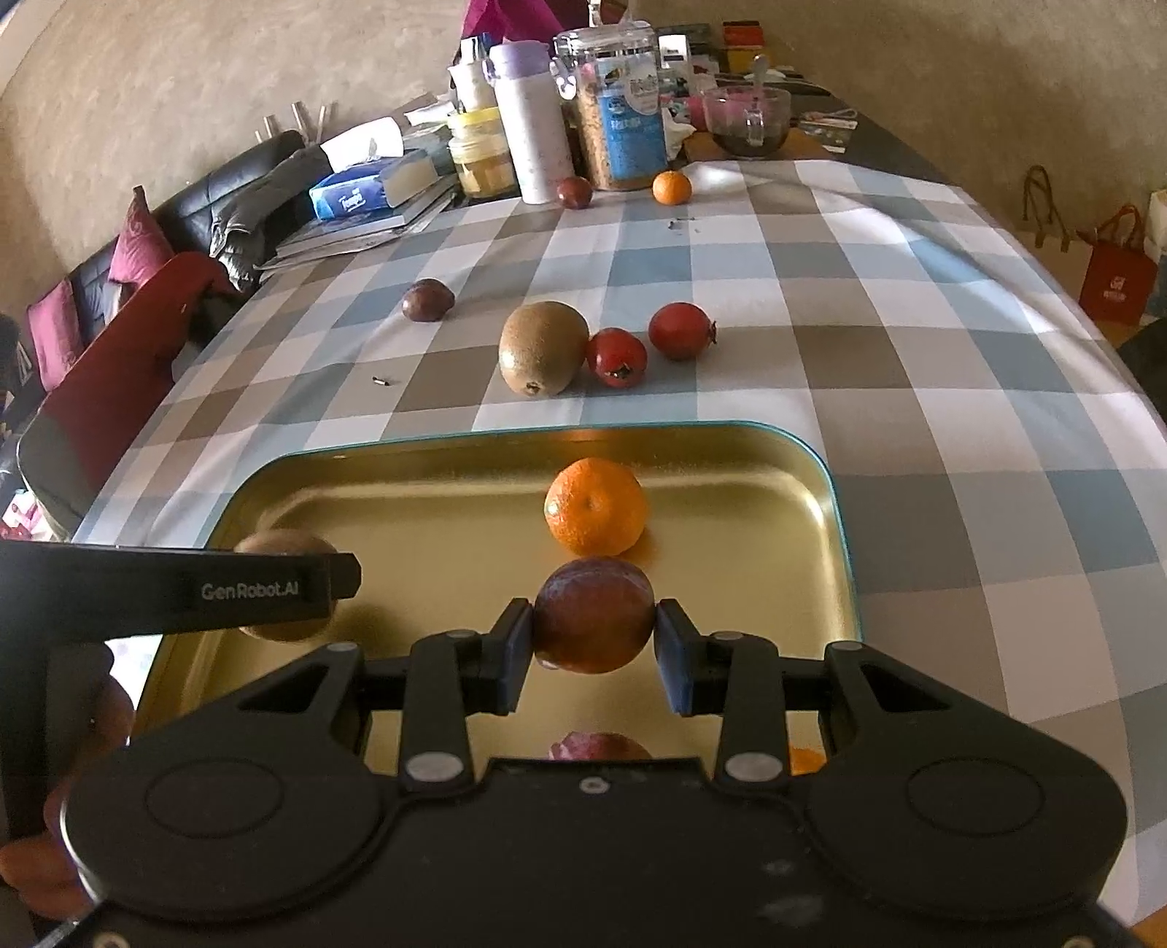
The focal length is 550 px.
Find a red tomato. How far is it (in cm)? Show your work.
Position in the image: (618, 356)
Edges: (586, 358), (646, 358)
Apparent span = 646 − 586 = 60 px
Real span ≈ 3.3 cm
Depth = focal length × real span / apparent span = 550 × 3.3 / 60 = 30.2 cm
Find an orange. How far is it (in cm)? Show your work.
Position in the image: (593, 508)
Edges: (544, 506), (647, 506)
Apparent span = 647 − 544 = 103 px
Real span ≈ 4.2 cm
Depth = focal length × real span / apparent span = 550 × 4.2 / 103 = 22.4 cm
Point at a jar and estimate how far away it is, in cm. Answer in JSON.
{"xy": [610, 67], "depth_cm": 41.9}
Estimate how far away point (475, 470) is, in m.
0.265
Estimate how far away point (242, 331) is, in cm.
50.3
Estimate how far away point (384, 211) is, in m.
0.606
